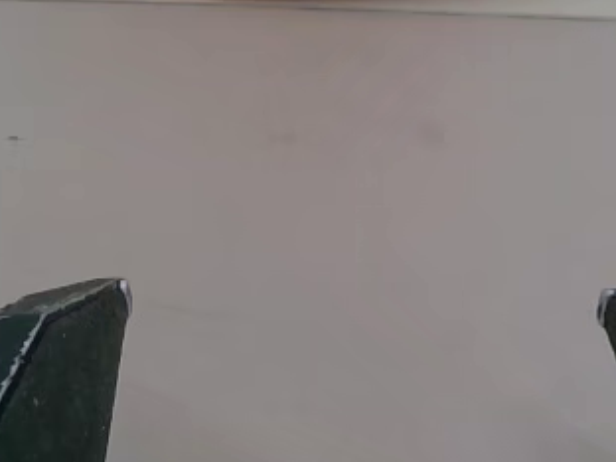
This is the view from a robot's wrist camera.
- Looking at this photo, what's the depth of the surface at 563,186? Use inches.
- 7.6 inches
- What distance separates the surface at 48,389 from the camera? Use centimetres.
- 7.1 centimetres
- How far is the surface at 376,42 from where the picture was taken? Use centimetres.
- 24.1 centimetres
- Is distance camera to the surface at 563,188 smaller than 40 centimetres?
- yes
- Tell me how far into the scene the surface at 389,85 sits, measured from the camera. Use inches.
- 8.8 inches
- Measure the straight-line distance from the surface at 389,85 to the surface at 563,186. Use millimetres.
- 58 millimetres
